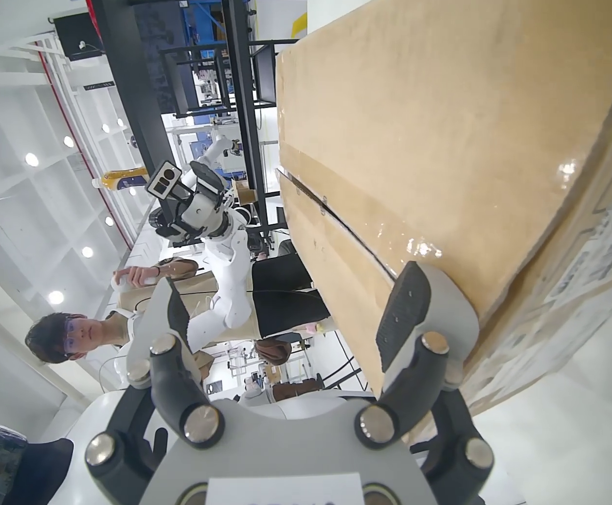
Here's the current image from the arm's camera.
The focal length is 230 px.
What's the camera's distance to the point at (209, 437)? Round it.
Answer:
2 inches.
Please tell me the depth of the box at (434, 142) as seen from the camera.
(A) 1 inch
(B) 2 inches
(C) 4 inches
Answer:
C
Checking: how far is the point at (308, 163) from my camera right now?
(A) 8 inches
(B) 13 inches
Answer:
A
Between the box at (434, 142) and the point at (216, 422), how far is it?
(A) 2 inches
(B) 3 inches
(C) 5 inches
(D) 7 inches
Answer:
C
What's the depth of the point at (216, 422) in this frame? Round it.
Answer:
2 inches.
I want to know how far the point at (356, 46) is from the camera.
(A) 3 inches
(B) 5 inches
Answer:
B
